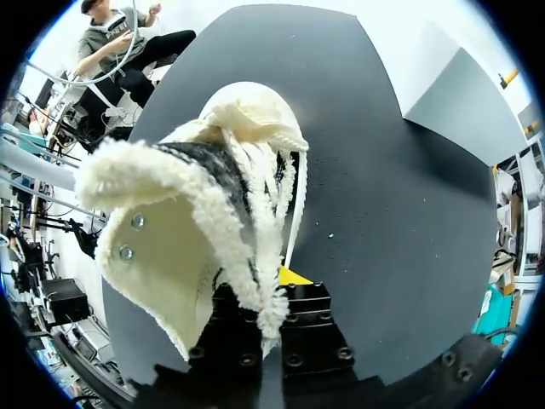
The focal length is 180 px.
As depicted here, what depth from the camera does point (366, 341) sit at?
12.8cm

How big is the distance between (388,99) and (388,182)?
126mm

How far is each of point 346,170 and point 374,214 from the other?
0.164 ft

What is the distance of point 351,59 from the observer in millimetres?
189

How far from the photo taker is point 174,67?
0.207 meters

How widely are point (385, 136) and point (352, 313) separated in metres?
0.191

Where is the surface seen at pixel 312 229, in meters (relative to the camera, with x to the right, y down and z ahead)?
(0.034, 0.023, 0.153)

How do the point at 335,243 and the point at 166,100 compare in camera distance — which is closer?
the point at 335,243

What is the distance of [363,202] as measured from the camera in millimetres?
155

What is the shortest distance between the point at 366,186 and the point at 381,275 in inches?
3.53

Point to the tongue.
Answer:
[174,256]

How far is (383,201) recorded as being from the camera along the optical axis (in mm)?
154

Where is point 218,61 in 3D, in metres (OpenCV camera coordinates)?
(-0.083, -0.212, 0.198)

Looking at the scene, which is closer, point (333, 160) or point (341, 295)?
point (341, 295)

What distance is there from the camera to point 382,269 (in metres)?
0.143

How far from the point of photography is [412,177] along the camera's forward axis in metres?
0.156

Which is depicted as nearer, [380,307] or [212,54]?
[380,307]

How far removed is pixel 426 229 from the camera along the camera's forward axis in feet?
0.476
